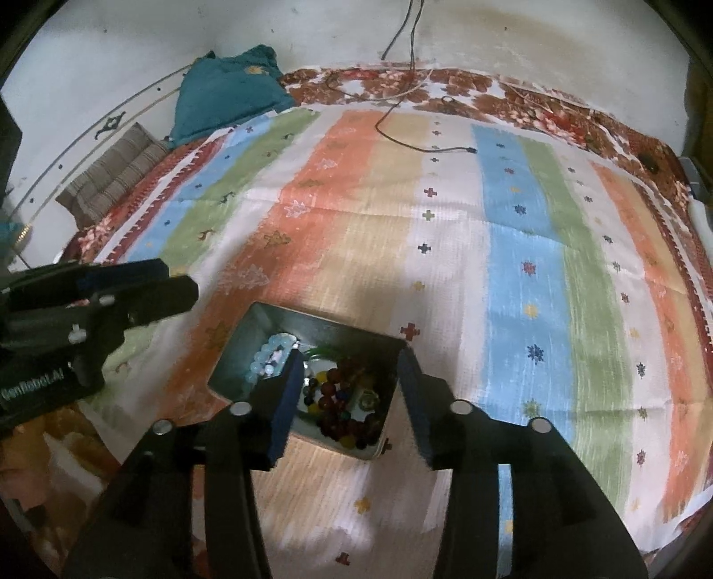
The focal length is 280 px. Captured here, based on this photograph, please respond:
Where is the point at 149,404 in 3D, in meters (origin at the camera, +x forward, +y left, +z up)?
(0.220, 0.227, -0.124)

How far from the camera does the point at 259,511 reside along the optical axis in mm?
162

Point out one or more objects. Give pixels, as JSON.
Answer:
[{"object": "pale blue bead bracelet", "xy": [272, 356]}]

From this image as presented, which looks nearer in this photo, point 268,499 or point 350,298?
point 268,499

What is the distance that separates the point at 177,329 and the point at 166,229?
24.2cm

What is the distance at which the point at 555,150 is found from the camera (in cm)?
46.8

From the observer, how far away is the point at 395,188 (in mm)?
391

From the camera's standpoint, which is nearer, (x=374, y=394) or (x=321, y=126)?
(x=374, y=394)

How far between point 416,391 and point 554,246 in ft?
1.14

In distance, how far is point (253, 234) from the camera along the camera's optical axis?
359 mm

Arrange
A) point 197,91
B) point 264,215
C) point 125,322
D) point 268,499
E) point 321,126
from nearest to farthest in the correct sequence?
point 125,322
point 268,499
point 264,215
point 321,126
point 197,91

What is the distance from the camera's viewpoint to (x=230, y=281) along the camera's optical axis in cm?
30.9

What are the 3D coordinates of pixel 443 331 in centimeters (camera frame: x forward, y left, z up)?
(26.0, -8.7, -3.9)

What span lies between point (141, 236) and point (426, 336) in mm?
528

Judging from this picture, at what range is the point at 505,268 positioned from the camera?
11.50 inches

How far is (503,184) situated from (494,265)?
19.2 cm

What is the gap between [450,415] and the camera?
75mm

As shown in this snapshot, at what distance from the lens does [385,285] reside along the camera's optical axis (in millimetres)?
300
